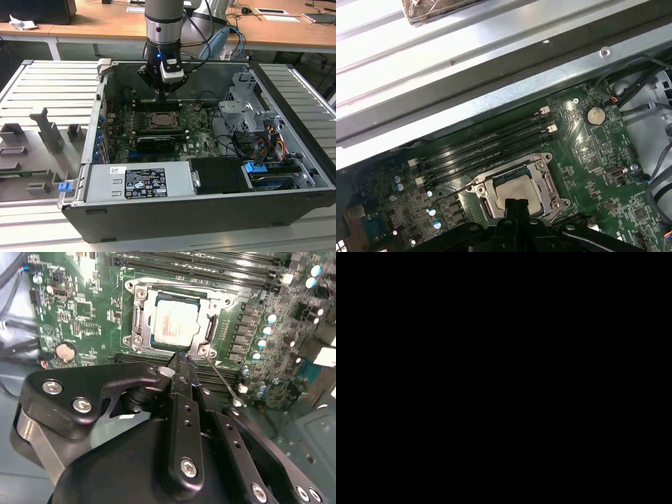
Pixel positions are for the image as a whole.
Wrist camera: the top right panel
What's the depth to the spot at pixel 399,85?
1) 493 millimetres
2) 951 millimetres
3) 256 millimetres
3) 256 millimetres

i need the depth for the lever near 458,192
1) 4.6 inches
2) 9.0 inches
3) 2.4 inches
2) 9.0 inches

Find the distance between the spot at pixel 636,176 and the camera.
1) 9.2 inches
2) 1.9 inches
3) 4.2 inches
1) 9.2 inches

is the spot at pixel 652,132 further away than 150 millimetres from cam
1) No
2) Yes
2) Yes

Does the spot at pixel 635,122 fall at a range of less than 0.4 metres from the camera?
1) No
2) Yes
2) Yes

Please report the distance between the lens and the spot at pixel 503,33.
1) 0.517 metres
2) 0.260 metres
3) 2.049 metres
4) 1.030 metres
2) 0.260 metres

